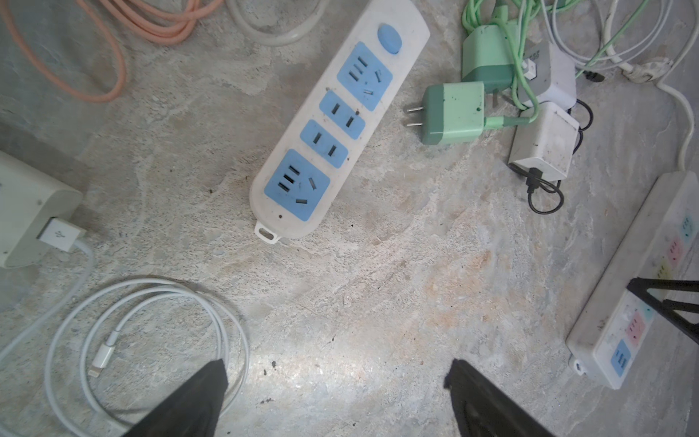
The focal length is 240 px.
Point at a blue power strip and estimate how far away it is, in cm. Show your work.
Location: (332, 125)
Opposite edges: (304, 101), (368, 140)
Apparent size = sqrt((368 - 304)^2 + (140 - 101)^2) = 75 px
Physical size: about 5.0 cm
Distance = focal length * physical size / apparent size = 240 * 5.0 / 75 = 16.0 cm
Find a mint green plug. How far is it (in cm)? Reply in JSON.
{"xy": [453, 113], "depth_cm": 19.8}
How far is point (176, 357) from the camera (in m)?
0.166
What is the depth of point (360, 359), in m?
0.213
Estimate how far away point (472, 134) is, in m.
0.199
